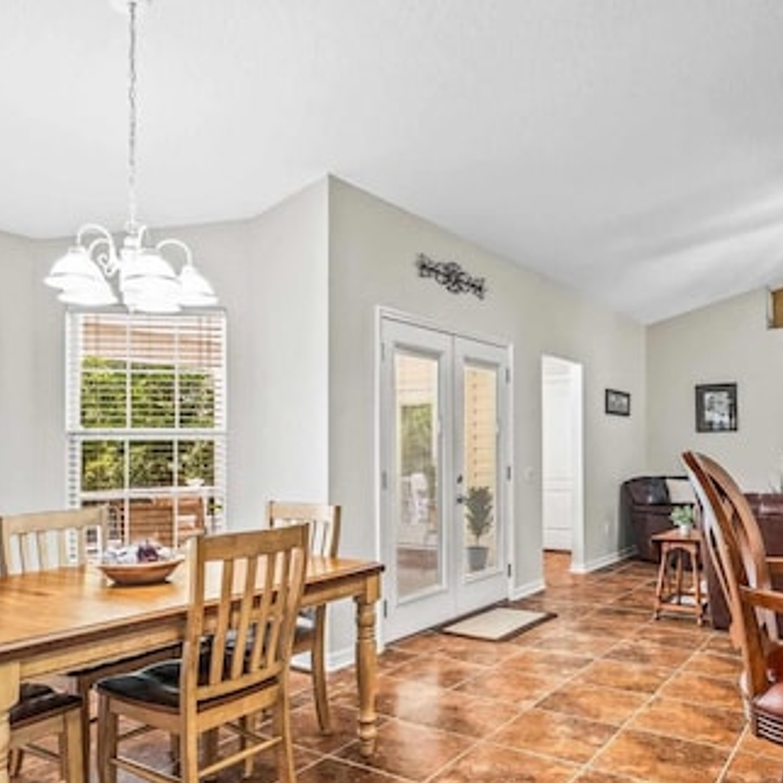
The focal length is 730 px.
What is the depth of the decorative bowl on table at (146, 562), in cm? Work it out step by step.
Edge pixels: (98, 568), (183, 560)
Physical size ~ 29.3 cm
Size in the image = sqrt((183 - 98)**2 + (568 - 560)**2) = 85 px
Distance from the camera = focal length * physical size / size in the image = 730 * 29.3 / 85 = 251.6 cm
